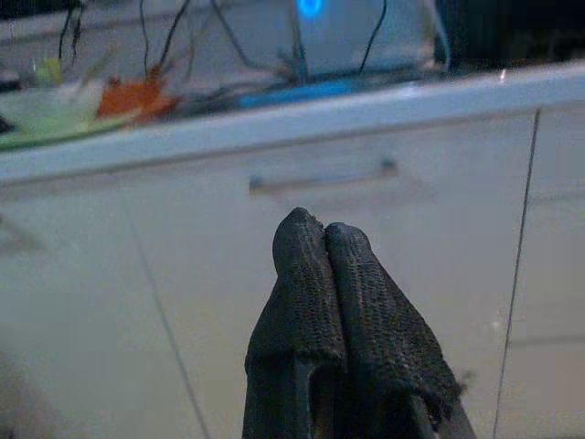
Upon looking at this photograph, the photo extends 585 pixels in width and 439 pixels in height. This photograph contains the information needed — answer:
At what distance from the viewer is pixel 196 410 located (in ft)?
2.268

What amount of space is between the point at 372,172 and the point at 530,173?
0.214m

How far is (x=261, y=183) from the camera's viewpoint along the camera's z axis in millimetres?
480

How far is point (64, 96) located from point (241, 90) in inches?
18.78

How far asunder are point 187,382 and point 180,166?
1.339ft

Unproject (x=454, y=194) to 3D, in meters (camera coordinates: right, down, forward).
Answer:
(0.213, -0.036, 0.491)

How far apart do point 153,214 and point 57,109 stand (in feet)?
0.669

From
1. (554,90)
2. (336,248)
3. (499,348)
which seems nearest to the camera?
(336,248)

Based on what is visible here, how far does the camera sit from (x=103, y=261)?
1.781 feet

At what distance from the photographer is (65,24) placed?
837 mm

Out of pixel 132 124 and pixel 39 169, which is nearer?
pixel 39 169

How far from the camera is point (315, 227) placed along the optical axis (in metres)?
0.092

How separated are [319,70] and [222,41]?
0.797ft

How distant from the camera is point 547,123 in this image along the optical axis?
17.85 inches

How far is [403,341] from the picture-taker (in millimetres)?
60

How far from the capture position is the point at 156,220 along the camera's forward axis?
0.510 m

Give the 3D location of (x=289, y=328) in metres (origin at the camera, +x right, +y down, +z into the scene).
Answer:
(-0.001, 0.018, 0.061)

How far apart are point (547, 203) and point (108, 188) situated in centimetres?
59.8

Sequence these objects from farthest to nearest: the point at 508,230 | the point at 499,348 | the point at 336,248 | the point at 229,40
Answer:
the point at 229,40 → the point at 499,348 → the point at 508,230 → the point at 336,248

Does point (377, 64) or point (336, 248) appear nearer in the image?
point (336, 248)

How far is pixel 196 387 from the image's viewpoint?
2.175ft

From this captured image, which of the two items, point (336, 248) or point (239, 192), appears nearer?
point (336, 248)

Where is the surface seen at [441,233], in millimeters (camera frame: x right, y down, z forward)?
(205, 18, 517)
